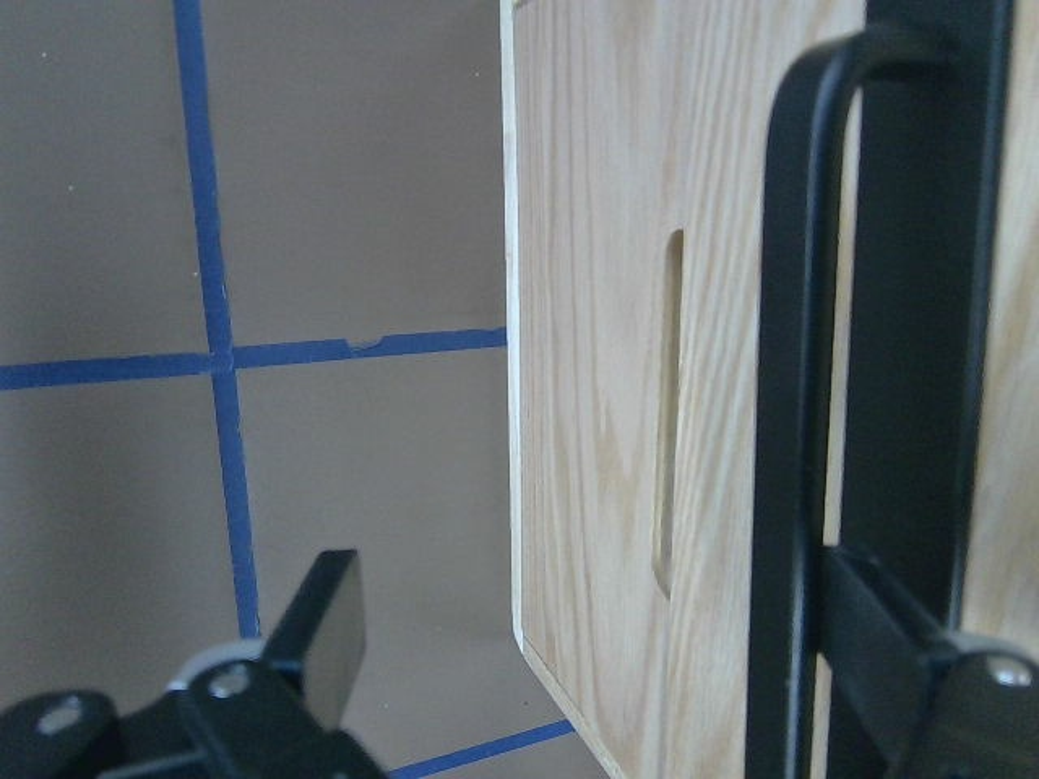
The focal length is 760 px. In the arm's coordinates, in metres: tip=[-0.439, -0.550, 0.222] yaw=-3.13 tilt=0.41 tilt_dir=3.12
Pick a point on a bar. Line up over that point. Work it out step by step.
Bar: at (797, 408)
Going straight down, the gripper lands at: (380, 378)
Offset right in the image ≈ 0.022 m
Offset up in the image ≈ 0.041 m (measured parallel to the ground, though from here the point appears below the landing spot)
Image right, in the arm's axes = (cos(yaw), sin(yaw)) = (cos(-3.13), sin(-3.13)) = (-1.000, -0.012)
Image up, in the arm's axes = (-sin(yaw), cos(yaw)) = (0.012, -1.000)
Move = offset right · image right + offset up · image up = 0.022 · (-1.000, -0.012) + 0.041 · (0.012, -1.000) = (-0.022, -0.041) m
Target = tip + move = (-0.439, -0.550) + (-0.022, -0.041) = (-0.461, -0.591) m
Length of the move = √((-0.022)² + (-0.041)²) = 0.047 m
Lined up to begin with (within 0.02 m)? 0.047 ≥ 0.02, so no
